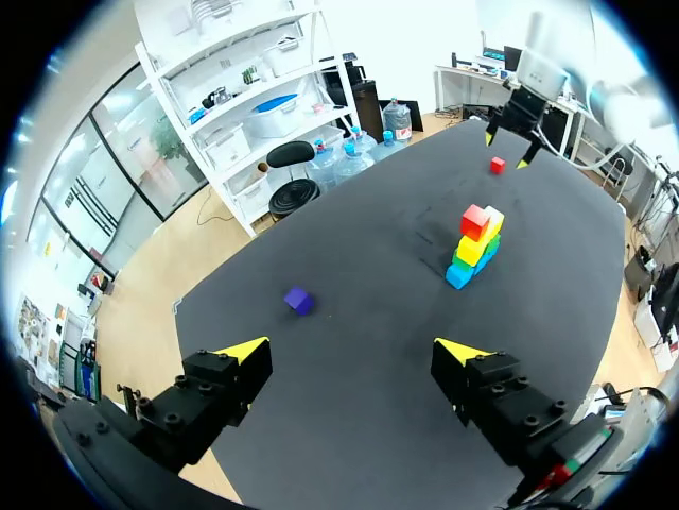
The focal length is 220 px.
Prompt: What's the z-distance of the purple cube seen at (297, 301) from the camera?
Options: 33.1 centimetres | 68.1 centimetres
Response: 33.1 centimetres

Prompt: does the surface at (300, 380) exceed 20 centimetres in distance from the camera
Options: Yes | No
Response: Yes

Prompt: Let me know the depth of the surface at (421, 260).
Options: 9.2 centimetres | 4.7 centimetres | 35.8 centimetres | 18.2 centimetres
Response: 35.8 centimetres

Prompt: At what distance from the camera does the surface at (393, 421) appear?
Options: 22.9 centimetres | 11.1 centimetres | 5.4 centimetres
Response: 22.9 centimetres

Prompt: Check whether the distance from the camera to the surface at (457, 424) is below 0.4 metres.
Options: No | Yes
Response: Yes

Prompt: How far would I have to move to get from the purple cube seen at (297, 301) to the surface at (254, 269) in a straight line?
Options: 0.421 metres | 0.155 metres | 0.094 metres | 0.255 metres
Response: 0.155 metres

